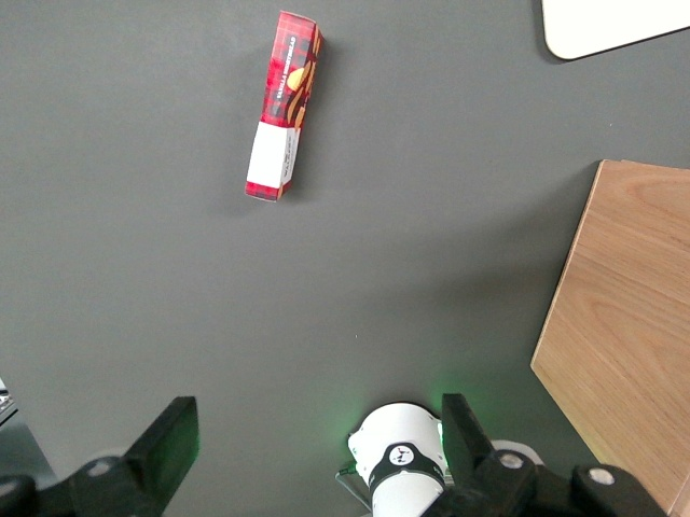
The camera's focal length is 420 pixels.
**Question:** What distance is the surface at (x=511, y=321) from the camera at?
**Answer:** About 68.5 centimeters.

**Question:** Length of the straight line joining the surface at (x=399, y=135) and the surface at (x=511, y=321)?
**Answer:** About 35.2 centimeters.

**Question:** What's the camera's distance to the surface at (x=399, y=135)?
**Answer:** About 58.9 centimeters.

